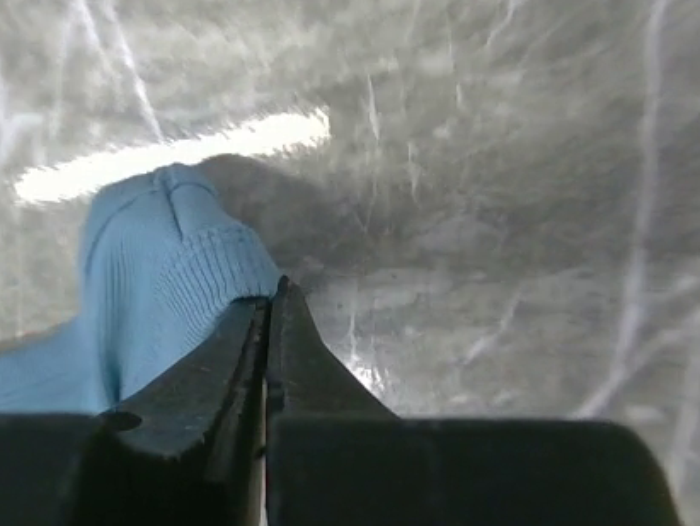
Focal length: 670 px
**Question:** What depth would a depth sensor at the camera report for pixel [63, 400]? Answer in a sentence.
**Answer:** The estimated depth of pixel [63, 400] from the camera is 22.6 cm.

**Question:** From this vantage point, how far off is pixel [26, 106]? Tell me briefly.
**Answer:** From the lens, pixel [26, 106] is about 20.5 cm away.

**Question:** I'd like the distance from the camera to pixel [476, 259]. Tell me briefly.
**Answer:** The camera sees pixel [476, 259] at a depth of 19.9 cm.

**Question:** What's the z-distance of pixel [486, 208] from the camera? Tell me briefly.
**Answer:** The camera is separated from pixel [486, 208] by 19.5 cm.

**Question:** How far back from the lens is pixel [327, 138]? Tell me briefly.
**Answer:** The camera's distance to pixel [327, 138] comes out to 19.6 cm.

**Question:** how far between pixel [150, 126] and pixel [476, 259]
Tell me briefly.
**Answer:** As the crow flies, pixel [150, 126] to pixel [476, 259] is 10.6 cm.

